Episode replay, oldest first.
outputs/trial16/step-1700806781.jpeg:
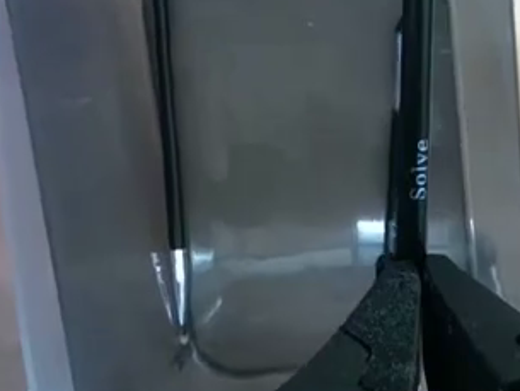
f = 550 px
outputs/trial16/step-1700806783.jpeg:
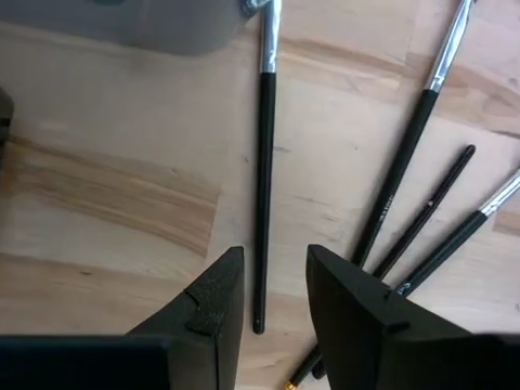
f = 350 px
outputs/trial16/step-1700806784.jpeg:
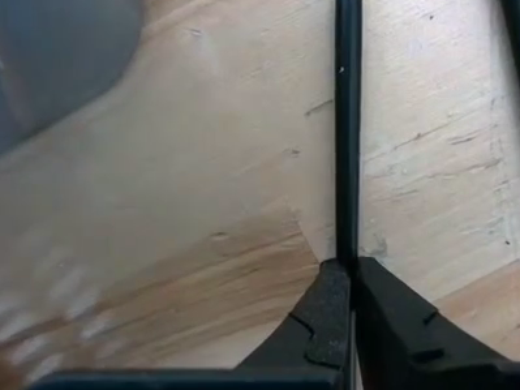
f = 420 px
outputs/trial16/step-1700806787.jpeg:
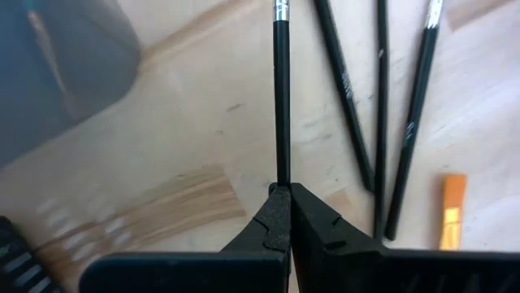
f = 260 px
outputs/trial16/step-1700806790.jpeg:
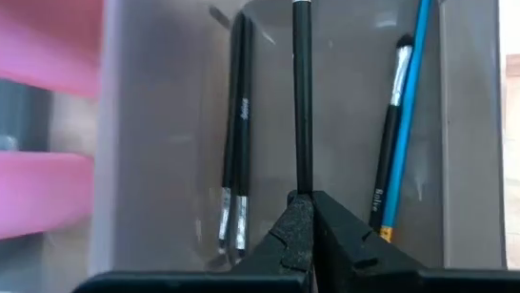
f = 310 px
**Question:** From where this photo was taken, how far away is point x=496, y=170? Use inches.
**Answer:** 5.5 in

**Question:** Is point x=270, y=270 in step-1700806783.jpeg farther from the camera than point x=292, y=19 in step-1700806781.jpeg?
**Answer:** nope

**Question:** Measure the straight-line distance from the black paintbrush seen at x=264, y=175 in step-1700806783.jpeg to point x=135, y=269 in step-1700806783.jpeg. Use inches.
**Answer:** 2.5 in

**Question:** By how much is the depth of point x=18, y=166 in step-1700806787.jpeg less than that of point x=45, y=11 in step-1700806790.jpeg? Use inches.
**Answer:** 0.9 in

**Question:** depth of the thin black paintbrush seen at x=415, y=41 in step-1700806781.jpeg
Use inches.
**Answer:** 4.0 in

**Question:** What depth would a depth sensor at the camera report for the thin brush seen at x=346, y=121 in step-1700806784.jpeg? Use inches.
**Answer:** 3.8 in

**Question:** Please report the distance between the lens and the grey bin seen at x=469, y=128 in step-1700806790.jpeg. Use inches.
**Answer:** 5.8 in

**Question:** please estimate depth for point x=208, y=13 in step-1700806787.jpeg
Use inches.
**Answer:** 4.4 in

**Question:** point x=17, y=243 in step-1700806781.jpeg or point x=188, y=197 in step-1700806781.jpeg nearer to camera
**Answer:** point x=17, y=243 in step-1700806781.jpeg

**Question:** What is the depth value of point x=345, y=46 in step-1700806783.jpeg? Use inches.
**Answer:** 5.6 in

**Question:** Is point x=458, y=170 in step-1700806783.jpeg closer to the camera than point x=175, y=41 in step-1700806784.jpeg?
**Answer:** nope

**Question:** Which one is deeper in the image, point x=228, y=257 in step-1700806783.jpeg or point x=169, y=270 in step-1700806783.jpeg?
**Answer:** point x=169, y=270 in step-1700806783.jpeg

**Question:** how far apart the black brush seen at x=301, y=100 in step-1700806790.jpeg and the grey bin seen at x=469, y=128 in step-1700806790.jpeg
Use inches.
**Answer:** 4.1 in

